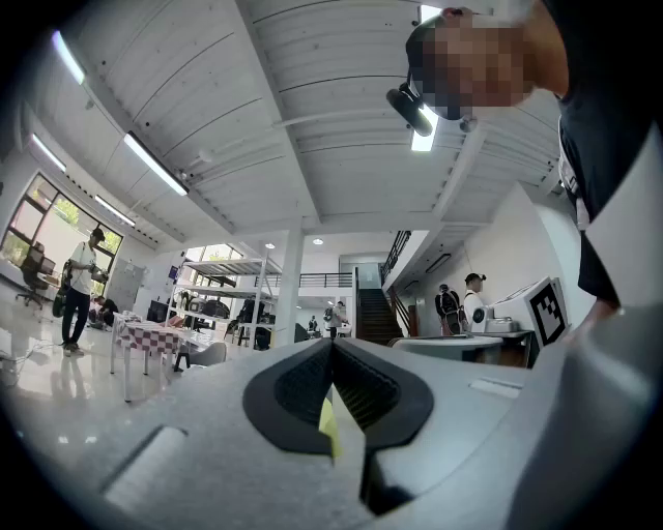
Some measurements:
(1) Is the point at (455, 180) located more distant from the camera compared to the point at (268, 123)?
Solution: Yes.
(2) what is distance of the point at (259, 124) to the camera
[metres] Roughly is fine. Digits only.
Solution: 1.3
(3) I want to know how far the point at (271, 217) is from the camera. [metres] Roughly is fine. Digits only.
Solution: 3.0
